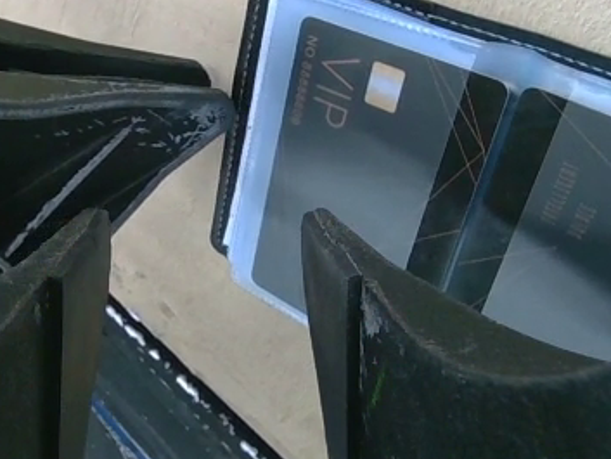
[request] Looking at the image, are the gripper's fingertips to the left or to the right of the black card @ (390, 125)?
[reply] left
[request] Which side should the gripper move toward to increase its distance from the card holder @ (566, 186)?
[reply] left
[request] Is the gripper's fingertip position past the black card after moving 50 mm forward? (yes/no)
[reply] yes
